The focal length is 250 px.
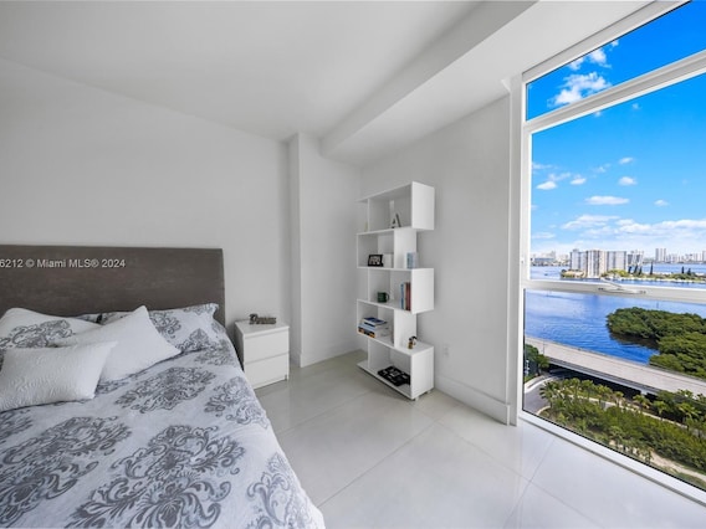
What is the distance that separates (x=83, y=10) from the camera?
1.51 m

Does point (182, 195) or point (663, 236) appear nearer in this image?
point (663, 236)

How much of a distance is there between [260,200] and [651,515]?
3.55m

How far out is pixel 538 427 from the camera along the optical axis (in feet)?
5.73

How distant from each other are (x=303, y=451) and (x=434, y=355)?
1.34 meters

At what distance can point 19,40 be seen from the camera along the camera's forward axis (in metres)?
1.72

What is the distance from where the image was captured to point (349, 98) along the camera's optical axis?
2241 mm

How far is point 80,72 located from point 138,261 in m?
1.44

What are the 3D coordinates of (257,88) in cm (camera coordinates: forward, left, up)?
(213, 77, 145)

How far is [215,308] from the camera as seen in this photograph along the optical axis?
232 cm

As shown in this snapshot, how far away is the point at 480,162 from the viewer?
1.99 metres

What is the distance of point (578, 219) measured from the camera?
161cm

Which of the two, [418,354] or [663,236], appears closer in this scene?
[663,236]

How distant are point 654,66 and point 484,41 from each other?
36.2 inches

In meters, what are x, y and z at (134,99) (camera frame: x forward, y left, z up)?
(2.29, 1.87, 1.42)

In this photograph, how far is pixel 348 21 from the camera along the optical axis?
60.0 inches

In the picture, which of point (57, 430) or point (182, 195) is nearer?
point (57, 430)

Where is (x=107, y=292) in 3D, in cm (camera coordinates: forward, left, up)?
(209, 190, -22)

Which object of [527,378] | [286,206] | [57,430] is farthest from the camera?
[286,206]

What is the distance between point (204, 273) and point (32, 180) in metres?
1.27

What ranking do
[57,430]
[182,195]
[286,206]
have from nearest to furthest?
[57,430] < [182,195] < [286,206]

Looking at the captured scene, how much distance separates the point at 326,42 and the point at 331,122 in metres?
0.95

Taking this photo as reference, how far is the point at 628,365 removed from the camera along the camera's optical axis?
1439 mm
